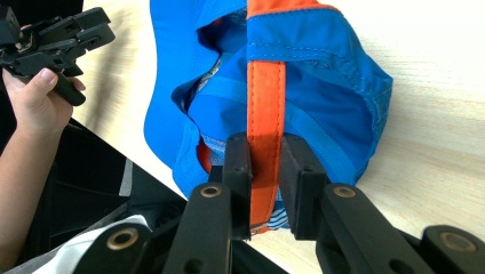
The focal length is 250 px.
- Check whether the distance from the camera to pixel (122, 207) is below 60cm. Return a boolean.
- True
